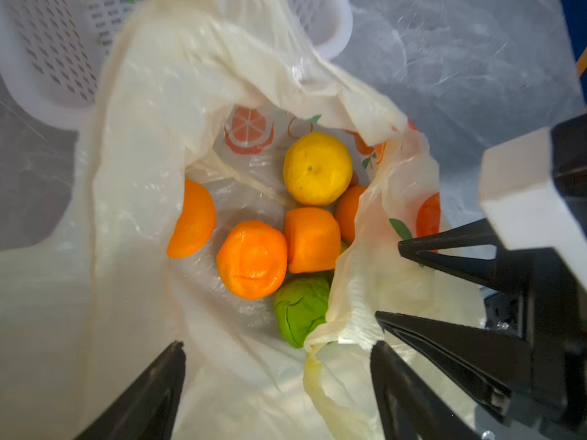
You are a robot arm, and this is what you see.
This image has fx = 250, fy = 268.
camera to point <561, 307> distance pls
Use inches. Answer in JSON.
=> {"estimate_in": 4.8}
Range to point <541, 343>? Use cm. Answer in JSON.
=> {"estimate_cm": 11.6}
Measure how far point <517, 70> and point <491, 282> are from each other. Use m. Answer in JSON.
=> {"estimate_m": 0.444}
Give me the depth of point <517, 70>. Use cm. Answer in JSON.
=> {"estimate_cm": 43.5}
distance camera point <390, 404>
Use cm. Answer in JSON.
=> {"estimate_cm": 8.4}
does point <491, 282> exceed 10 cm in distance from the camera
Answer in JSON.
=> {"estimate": true}
